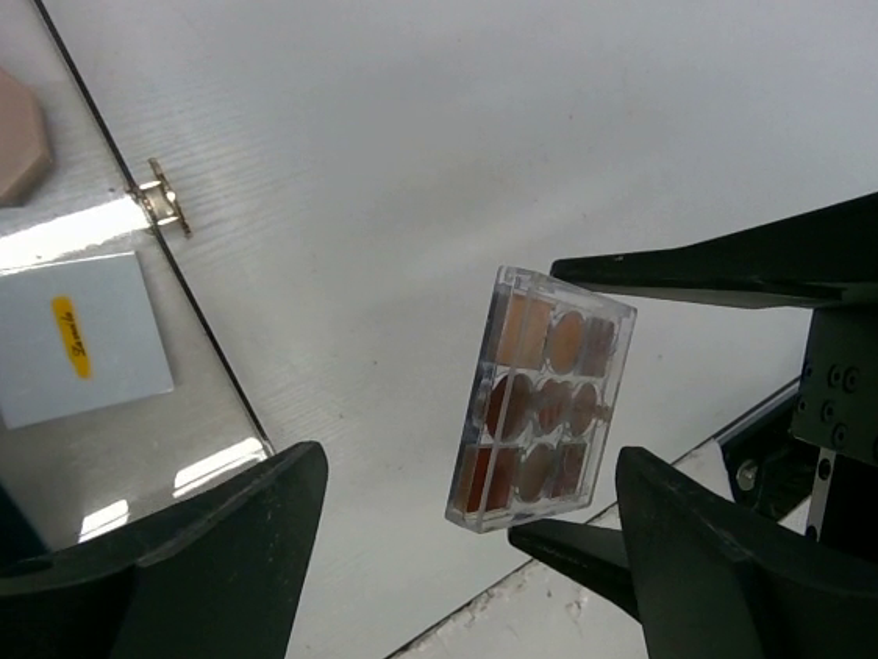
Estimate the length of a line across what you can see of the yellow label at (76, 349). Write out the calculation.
Real span ≈ 4.2 cm
Edge pixels: (59, 298), (86, 378)
Span in the image = √((86 - 59)² + (378 - 298)²) = 84 px
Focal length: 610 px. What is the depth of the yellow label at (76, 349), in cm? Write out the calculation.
Depth = focal length · real span / span in the image = 610 · 4.2 / 84 = 30.5 cm
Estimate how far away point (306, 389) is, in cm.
37.2
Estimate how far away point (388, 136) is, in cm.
36.7
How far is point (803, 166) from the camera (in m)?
0.53
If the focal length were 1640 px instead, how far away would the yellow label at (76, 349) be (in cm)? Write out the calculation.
Depth = focal length · real span / span in the image = 1640 · 4.2 / 84 = 82.0 cm
